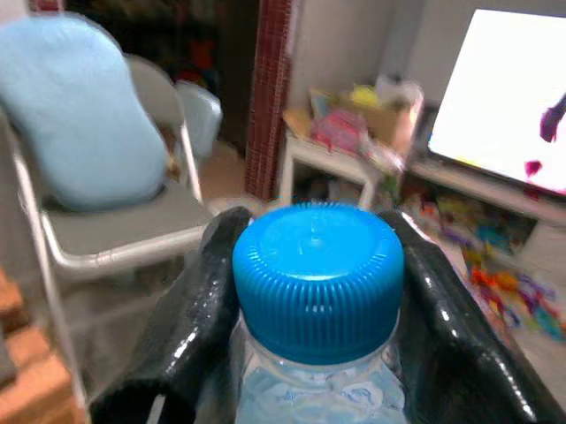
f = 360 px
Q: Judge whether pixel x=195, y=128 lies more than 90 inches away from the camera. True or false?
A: False
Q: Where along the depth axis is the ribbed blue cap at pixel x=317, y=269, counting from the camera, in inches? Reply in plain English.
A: The depth of the ribbed blue cap at pixel x=317, y=269 is 2.4 inches.
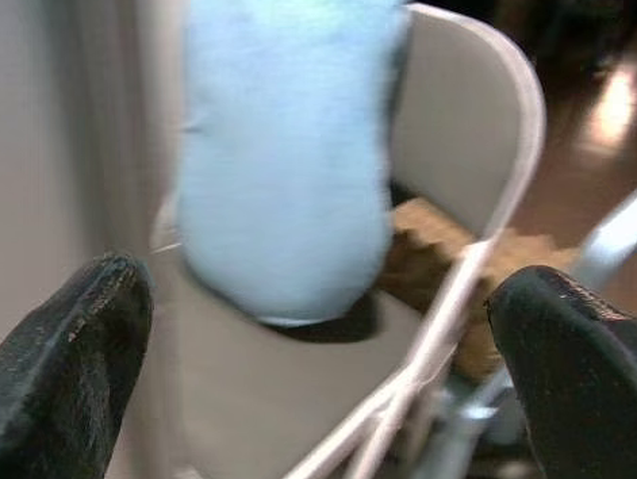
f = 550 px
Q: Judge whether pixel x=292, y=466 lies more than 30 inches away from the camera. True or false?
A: False
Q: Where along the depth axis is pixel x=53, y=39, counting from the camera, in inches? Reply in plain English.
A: The depth of pixel x=53, y=39 is 8.4 inches.
